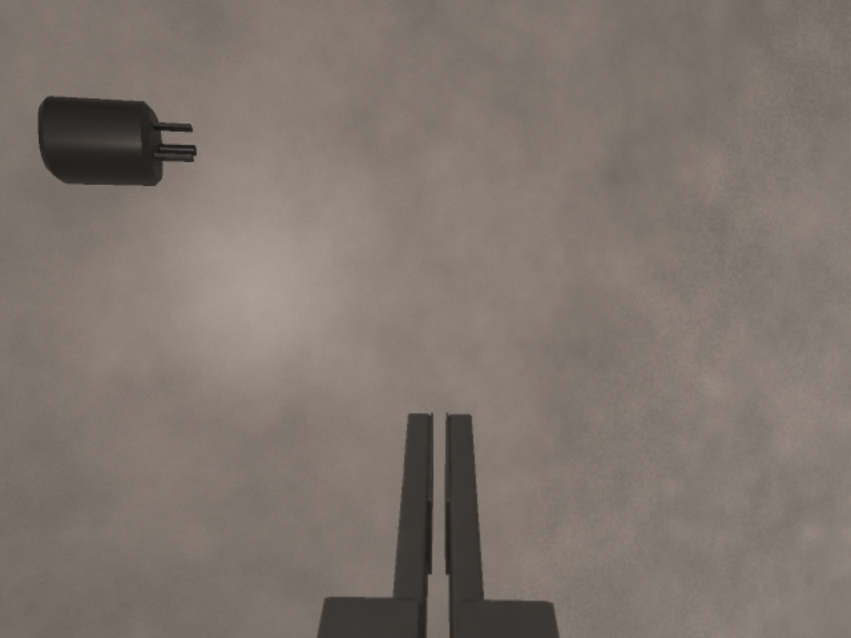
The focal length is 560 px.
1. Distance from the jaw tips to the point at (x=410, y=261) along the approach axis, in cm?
About 15.4 centimetres, forward only.
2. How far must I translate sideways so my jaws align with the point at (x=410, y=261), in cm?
It's 1.5 centimetres left.
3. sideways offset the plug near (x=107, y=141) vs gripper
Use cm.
13.0 centimetres left, more or less.
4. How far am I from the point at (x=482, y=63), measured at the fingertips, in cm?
22.7 centimetres, roughly.
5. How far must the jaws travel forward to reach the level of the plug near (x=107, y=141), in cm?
Still 11.3 centimetres.
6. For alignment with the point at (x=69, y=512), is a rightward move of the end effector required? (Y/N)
N.
